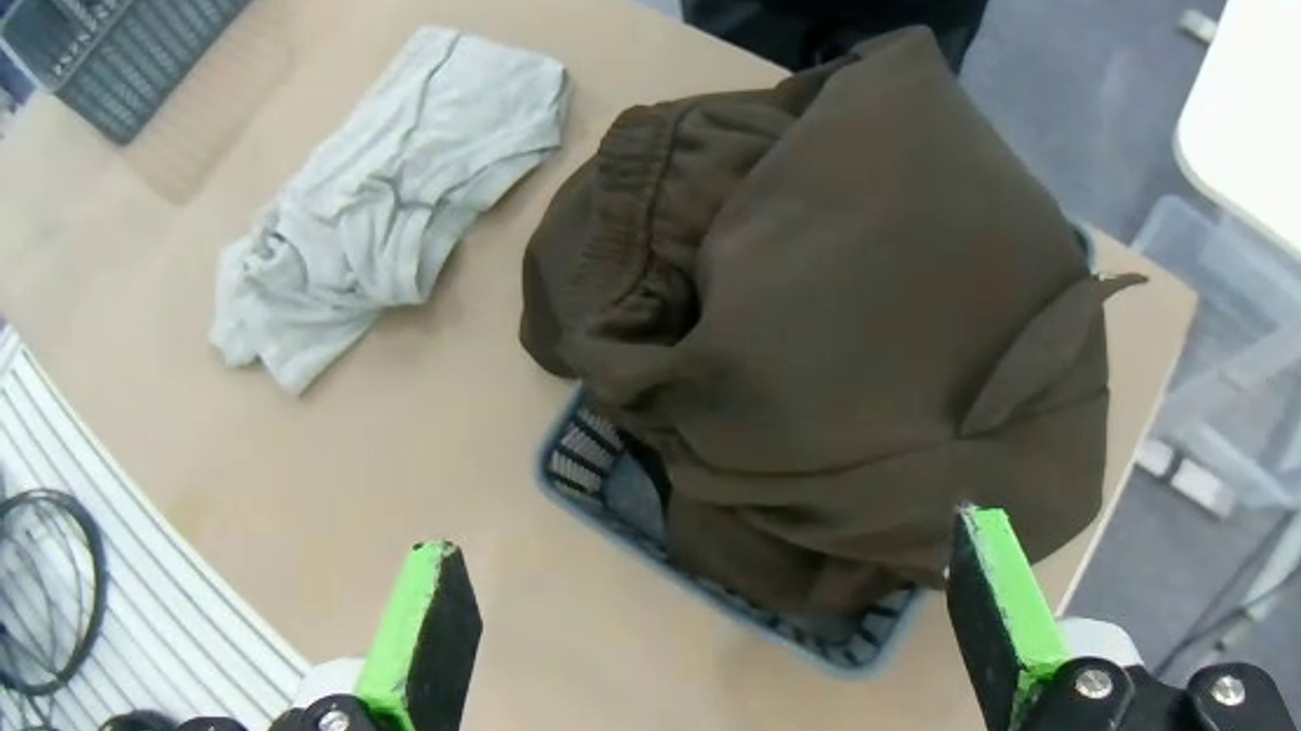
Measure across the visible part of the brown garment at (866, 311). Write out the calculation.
Actual size: about 23.2 cm
Endpoints: (662, 455), (1042, 189)
Size in the image = sqrt((1042 - 662)^2 + (455 - 189)^2) = 464 px
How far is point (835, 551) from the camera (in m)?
0.412
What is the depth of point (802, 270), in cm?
35.6
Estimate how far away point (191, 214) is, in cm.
66.8
